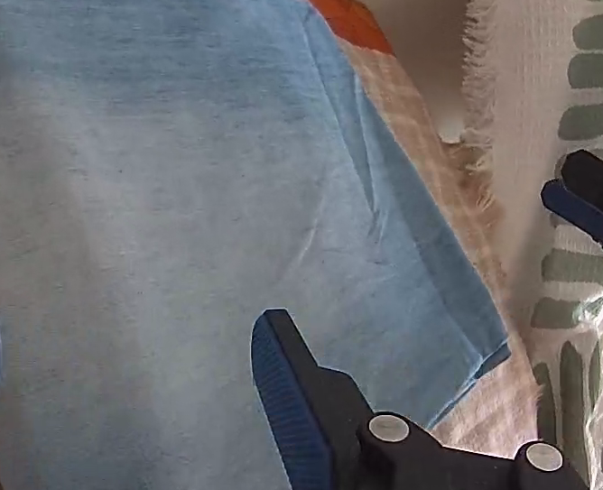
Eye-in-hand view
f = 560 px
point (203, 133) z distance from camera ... 21.2 centimetres
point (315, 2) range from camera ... 47.2 centimetres
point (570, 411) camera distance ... 47.9 centimetres
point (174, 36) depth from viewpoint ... 22.1 centimetres
